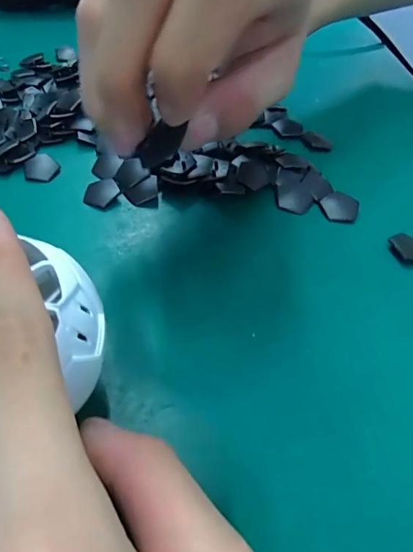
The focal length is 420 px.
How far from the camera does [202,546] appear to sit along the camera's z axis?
0.087 m

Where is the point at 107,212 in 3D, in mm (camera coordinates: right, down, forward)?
(-51, -32, 209)

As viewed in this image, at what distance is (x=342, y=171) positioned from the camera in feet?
0.930

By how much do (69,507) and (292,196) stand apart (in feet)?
0.631

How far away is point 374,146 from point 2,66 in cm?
26.8

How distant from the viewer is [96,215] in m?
0.208

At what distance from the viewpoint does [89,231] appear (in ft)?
0.669

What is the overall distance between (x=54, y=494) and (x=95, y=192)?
176 mm

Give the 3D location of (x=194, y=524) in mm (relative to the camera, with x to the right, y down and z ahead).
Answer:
(-3, 53, 90)

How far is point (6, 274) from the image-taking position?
0.089m

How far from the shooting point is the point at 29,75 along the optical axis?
11.08 inches

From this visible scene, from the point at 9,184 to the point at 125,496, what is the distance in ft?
0.585

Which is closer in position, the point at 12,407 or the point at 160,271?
the point at 12,407

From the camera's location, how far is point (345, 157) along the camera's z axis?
28.4cm

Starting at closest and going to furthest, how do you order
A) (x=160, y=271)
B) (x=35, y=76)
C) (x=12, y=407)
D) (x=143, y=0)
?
(x=12, y=407) → (x=143, y=0) → (x=160, y=271) → (x=35, y=76)

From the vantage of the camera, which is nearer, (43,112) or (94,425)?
(94,425)

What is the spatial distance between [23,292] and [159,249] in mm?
117

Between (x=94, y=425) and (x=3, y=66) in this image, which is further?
(x=3, y=66)

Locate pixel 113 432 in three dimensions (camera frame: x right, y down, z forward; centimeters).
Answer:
(-2.6, 4.3, 11.3)

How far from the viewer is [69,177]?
0.223 m

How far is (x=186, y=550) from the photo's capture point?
0.276 ft

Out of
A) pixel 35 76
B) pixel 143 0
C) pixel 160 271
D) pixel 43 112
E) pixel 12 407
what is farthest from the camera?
pixel 35 76

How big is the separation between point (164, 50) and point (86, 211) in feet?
0.386
